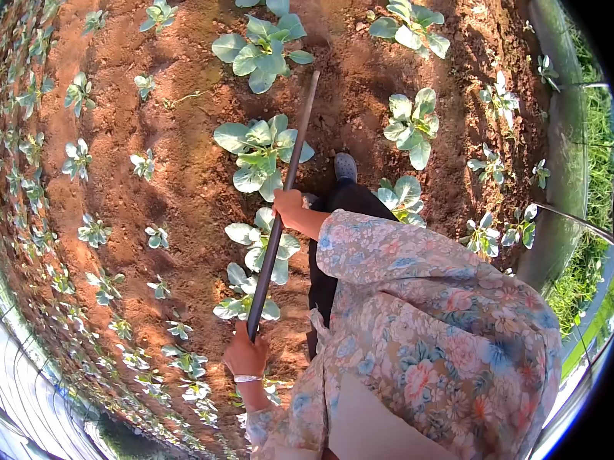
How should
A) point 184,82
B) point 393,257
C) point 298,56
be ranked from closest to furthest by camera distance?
1. point 393,257
2. point 298,56
3. point 184,82

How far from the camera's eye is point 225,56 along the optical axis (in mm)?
738

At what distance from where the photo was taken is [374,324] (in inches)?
8.85

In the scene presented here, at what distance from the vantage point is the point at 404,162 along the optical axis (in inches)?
41.43

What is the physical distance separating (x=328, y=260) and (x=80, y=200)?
5.948ft

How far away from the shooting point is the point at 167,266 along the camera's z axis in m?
1.264

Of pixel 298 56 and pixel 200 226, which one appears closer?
pixel 298 56

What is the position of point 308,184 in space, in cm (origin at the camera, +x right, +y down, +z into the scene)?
(1.2, -22.2, 114.4)

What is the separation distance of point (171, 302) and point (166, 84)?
1355mm

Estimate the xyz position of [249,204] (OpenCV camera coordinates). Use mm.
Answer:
(-282, -123, 1127)

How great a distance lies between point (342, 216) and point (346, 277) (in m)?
0.104

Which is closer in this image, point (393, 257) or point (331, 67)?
point (393, 257)

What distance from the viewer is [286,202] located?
1.796 ft

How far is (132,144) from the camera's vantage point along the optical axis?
983 mm

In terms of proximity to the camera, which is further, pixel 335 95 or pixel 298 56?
pixel 335 95

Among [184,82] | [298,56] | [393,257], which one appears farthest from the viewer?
[184,82]

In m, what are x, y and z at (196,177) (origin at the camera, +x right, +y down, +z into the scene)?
(-0.578, -0.278, 1.127)

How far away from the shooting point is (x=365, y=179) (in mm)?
1130

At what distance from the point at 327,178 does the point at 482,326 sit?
1077 millimetres

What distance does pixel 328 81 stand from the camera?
0.926 metres

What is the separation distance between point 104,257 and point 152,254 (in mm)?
467

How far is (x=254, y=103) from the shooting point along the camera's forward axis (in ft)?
3.102

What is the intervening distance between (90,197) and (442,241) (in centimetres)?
169.9
